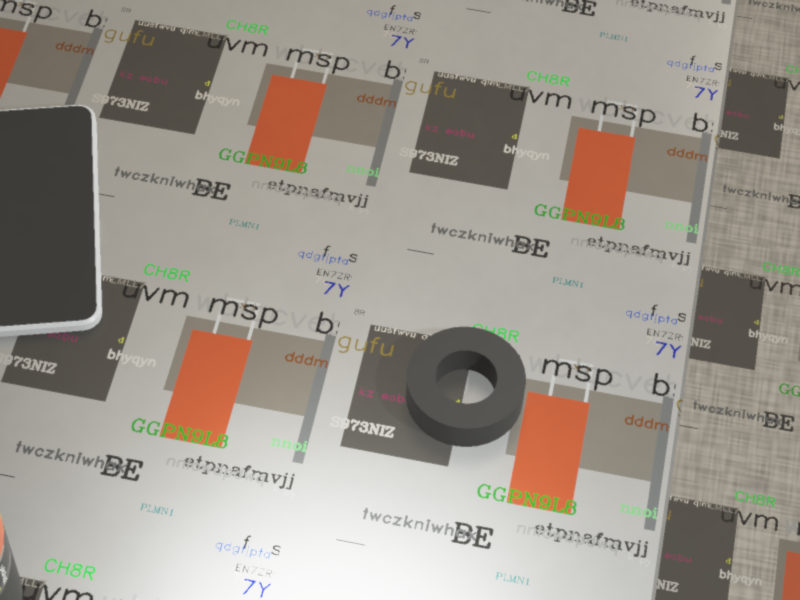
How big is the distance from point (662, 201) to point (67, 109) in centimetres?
34.0

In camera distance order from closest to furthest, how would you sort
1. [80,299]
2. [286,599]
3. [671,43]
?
[286,599] < [80,299] < [671,43]

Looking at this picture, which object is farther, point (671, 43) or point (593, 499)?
point (671, 43)

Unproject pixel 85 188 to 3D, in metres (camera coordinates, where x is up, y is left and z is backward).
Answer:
(0.061, 0.173, -1.073)

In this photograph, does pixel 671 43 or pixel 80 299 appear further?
pixel 671 43

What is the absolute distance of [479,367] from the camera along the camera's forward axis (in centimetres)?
101.8

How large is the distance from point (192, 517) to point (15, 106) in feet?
0.94

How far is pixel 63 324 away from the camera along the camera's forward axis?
1025 mm

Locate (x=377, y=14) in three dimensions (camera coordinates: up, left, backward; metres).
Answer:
(0.170, 0.013, -1.161)

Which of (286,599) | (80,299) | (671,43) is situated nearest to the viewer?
(286,599)

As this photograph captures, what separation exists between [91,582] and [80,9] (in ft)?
1.23

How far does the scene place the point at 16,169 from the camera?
42.50 inches

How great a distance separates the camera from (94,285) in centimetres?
103.8

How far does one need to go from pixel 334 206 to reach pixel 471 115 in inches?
4.02

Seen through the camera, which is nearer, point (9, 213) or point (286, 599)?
point (286, 599)

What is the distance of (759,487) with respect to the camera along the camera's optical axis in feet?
6.23

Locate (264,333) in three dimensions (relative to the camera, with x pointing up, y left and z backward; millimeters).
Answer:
(-18, 72, -1033)

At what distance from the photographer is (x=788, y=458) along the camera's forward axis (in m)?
1.92

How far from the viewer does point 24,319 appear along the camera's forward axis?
3.362ft

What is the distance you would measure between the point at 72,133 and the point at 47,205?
5.1 cm

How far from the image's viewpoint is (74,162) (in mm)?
1083

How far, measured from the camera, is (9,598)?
0.92m
